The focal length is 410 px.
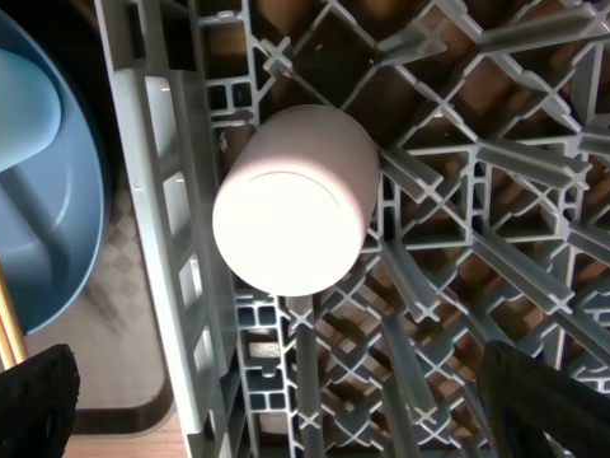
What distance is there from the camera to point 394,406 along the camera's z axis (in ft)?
0.870

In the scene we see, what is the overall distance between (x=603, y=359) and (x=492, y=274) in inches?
2.69

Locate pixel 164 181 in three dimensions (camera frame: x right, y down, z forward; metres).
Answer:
(-0.056, -0.019, 0.160)

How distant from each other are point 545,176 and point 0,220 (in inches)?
11.92

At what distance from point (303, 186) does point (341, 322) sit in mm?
161

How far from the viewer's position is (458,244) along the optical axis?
0.246 meters

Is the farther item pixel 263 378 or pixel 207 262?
pixel 263 378

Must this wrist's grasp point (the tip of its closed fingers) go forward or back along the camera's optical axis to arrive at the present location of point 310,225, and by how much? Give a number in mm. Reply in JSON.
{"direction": "forward", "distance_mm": 51}

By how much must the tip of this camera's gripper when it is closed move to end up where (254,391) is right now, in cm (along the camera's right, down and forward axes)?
(-2.6, 7.5, 18.3)

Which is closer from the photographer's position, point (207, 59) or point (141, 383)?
point (207, 59)

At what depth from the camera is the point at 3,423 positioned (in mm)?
66

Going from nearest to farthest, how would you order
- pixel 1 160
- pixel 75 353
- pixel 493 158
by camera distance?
pixel 1 160 → pixel 493 158 → pixel 75 353

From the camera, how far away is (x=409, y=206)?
0.241 m

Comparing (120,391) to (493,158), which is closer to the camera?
(493,158)

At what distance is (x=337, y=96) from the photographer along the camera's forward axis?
230 millimetres

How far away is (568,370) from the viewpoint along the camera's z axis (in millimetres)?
277

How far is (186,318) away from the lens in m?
0.177

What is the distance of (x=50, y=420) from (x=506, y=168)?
0.198m

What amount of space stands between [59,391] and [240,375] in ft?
0.656

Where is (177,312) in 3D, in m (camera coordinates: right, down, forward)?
(-0.053, 0.035, 0.167)

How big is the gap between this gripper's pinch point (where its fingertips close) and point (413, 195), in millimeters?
97

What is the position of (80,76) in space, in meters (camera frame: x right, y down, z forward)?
(-0.129, -0.087, 0.225)

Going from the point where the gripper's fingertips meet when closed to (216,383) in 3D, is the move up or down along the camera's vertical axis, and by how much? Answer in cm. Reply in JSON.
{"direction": "down", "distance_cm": 4.8}

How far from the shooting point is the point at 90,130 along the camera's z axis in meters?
0.190

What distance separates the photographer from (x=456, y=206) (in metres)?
0.245

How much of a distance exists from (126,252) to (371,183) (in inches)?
6.75

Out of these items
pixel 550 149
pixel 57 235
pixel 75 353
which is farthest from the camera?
pixel 75 353
